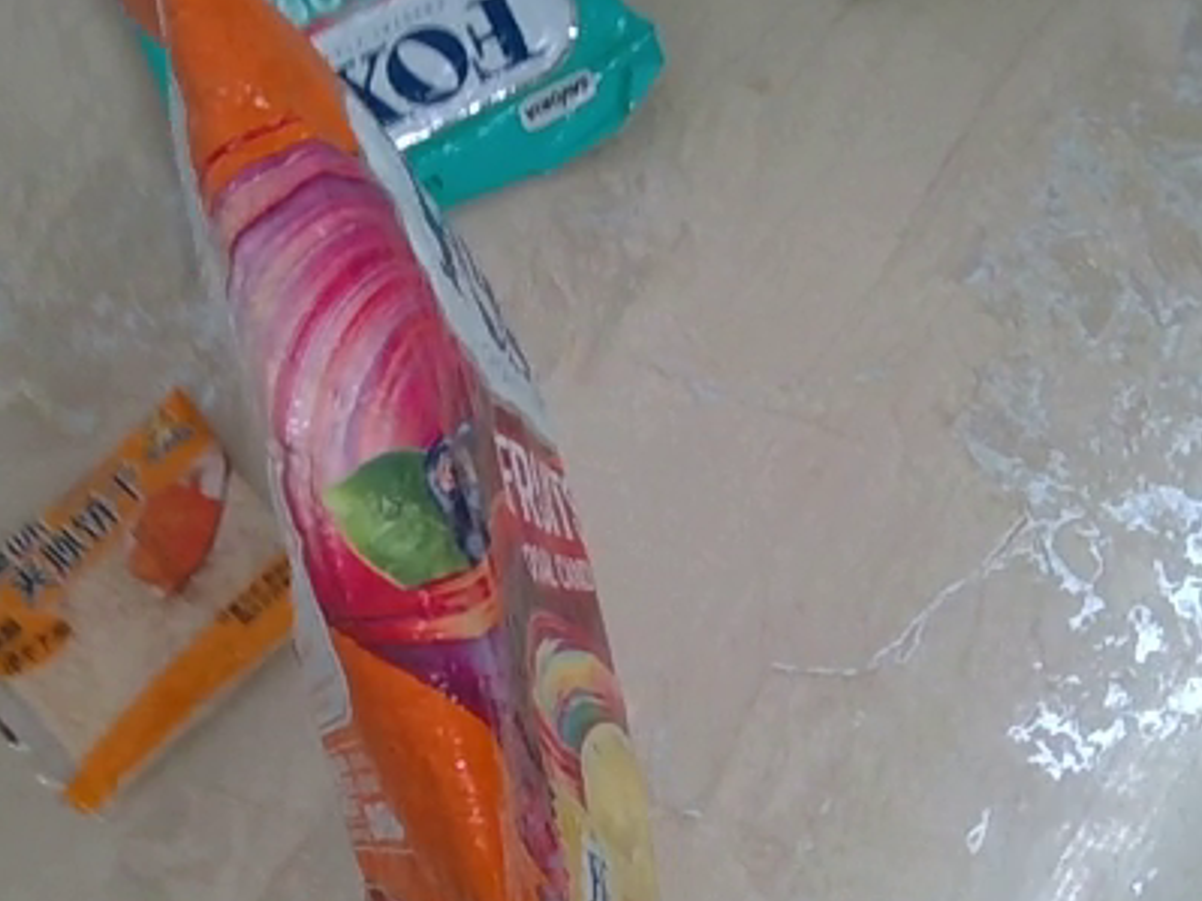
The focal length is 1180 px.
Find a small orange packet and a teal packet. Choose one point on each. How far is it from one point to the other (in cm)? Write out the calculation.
Small orange packet: pixel (103, 625), depth ≈ 31.6 cm
Teal packet: pixel (459, 1), depth ≈ 30.1 cm
Difference in the image plane ≈ 18.8 cm
Depth difference = 31.6 - 30.1 = 1.5 cm
Straight-line distance = √(difference in the image plane² + depth difference²) = √(18.8² + 1.5²) = 18.9 cm
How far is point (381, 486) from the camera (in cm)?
9.4
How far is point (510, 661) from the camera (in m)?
0.102
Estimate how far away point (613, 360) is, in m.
0.325
